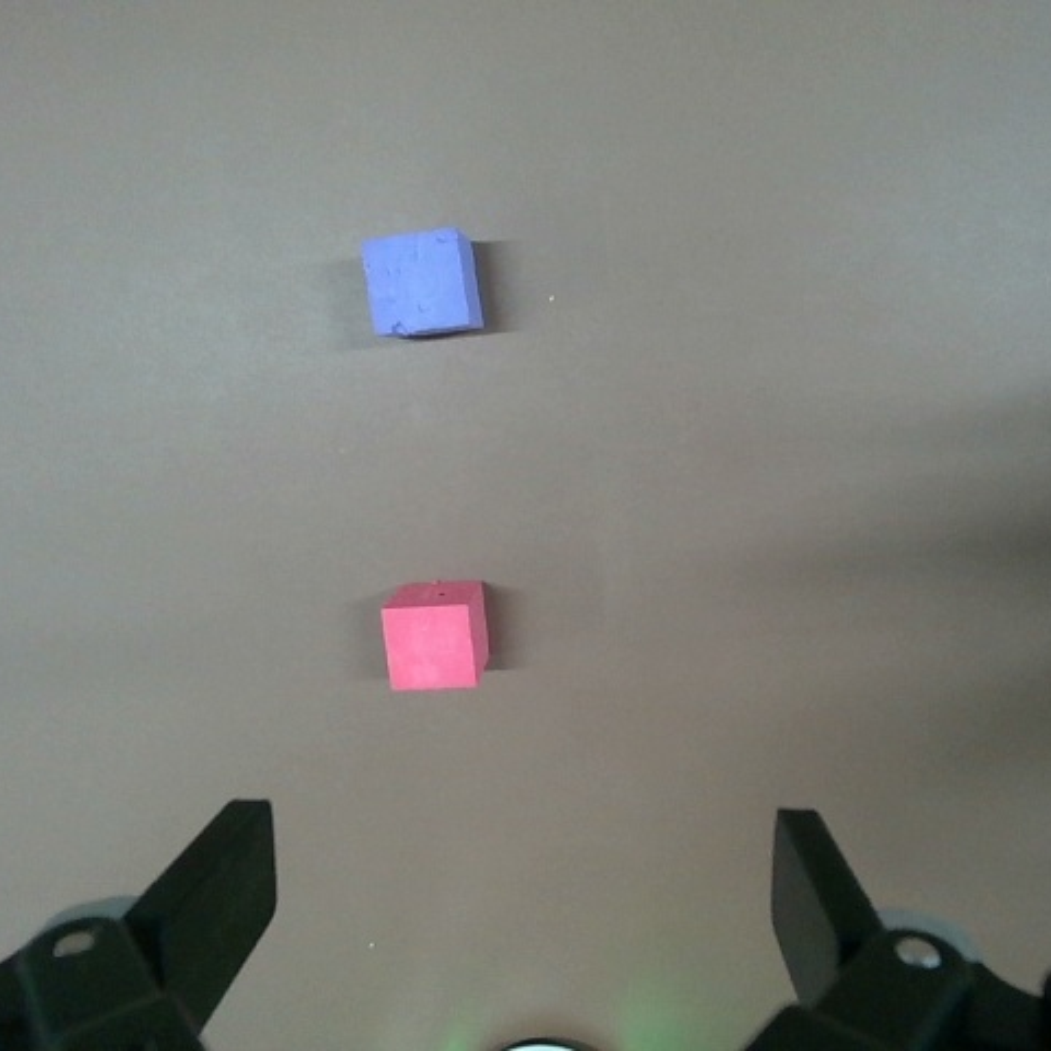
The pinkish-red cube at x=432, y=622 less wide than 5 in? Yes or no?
yes
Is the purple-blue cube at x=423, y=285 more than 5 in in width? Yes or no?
no
